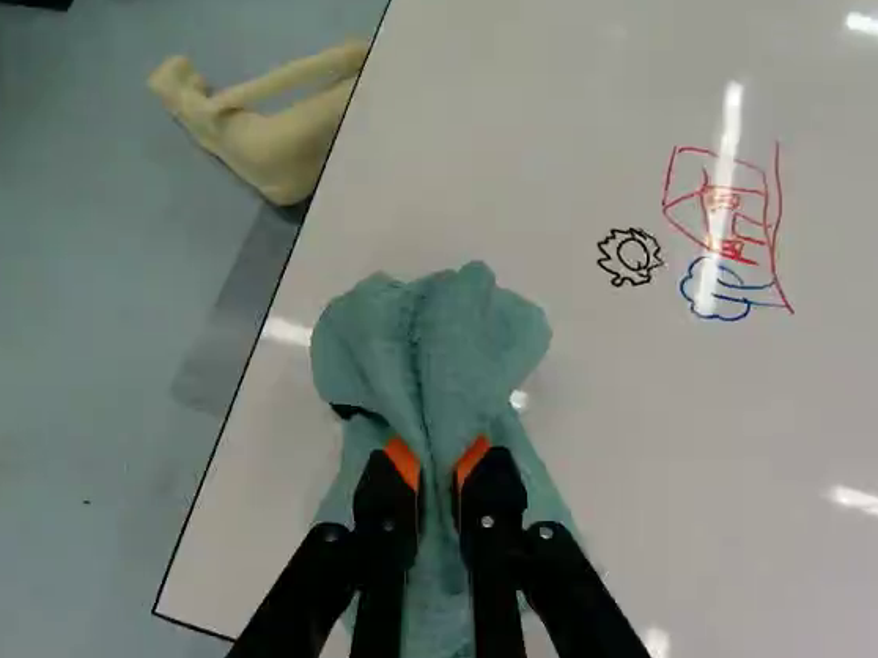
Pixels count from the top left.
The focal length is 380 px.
The estimated width of the drawing seen at (628,251) is 45 millimeters.
